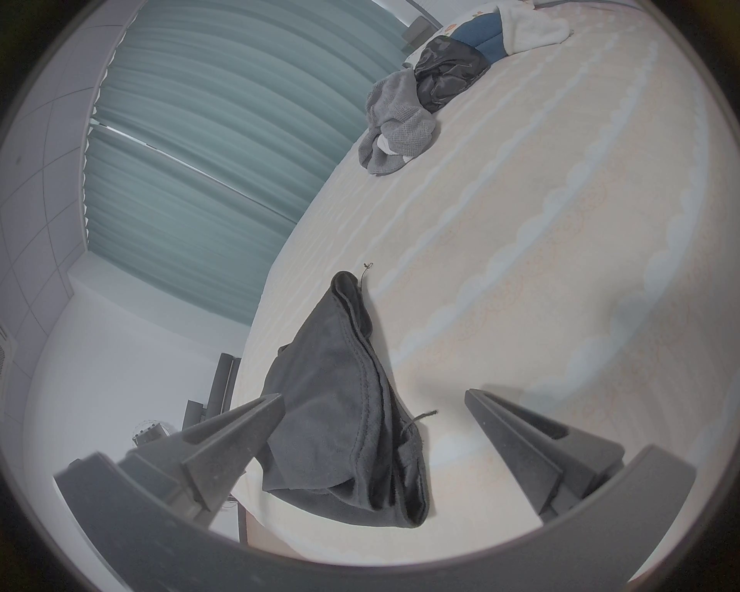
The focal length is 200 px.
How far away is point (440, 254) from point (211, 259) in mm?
2241

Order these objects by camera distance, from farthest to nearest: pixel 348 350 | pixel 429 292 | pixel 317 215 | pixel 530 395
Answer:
pixel 317 215 > pixel 348 350 > pixel 429 292 > pixel 530 395

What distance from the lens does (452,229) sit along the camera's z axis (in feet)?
0.51

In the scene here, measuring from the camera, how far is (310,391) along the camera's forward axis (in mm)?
207

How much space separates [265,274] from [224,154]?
1159mm

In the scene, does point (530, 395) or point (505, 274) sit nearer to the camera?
point (530, 395)

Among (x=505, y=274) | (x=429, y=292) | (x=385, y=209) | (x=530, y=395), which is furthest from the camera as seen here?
(x=385, y=209)

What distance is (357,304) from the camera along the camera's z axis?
0.20 m

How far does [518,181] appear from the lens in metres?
0.12

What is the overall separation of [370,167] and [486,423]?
409 millimetres

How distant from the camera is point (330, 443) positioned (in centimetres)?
14.7

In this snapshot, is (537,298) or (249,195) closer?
(537,298)

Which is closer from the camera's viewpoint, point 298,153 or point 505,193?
point 505,193

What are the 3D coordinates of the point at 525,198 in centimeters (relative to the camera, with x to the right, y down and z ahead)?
(10.9, -6.9, 11.0)

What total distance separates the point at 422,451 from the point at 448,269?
0.13 m

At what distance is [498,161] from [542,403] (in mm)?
187

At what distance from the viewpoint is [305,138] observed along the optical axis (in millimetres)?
1111

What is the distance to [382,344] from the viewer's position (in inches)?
6.61

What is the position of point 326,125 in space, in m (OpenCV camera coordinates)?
(-0.293, -1.151, 1.077)

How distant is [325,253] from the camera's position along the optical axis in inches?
16.13

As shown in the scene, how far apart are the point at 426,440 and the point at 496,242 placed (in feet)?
0.44

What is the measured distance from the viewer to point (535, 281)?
91 millimetres

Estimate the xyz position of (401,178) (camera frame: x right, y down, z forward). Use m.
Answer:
(0.047, -0.178, 0.271)
